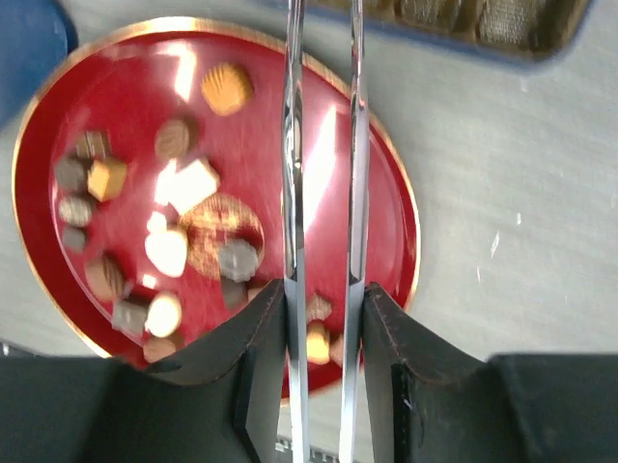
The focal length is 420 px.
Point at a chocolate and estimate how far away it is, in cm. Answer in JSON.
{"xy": [104, 274], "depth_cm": 32.7}
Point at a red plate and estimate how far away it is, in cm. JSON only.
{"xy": [124, 84], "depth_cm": 28.4}
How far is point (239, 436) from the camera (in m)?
0.065
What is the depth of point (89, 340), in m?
0.351
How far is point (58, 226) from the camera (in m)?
0.333
